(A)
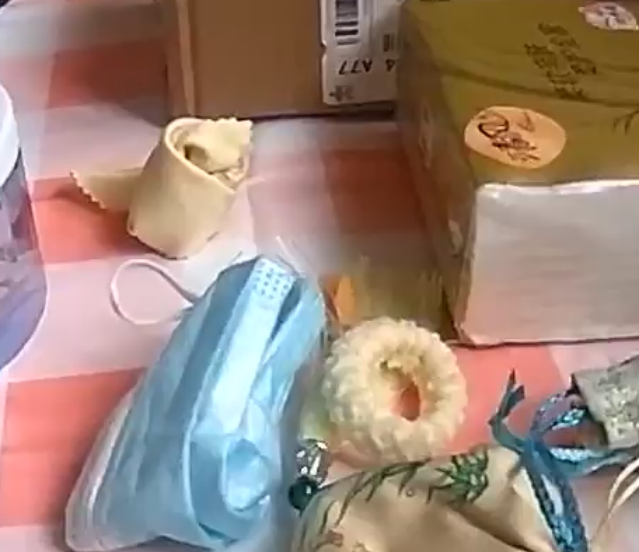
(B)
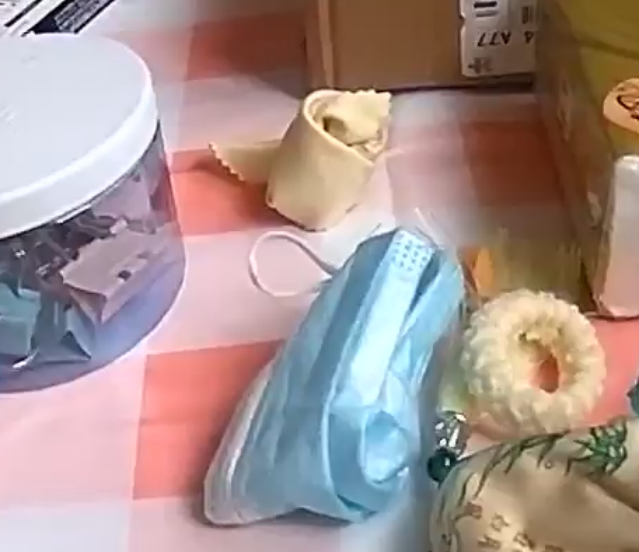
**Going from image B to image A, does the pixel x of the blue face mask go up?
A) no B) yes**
A

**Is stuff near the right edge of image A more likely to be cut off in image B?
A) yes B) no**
A

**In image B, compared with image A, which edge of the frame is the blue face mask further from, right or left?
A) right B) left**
B

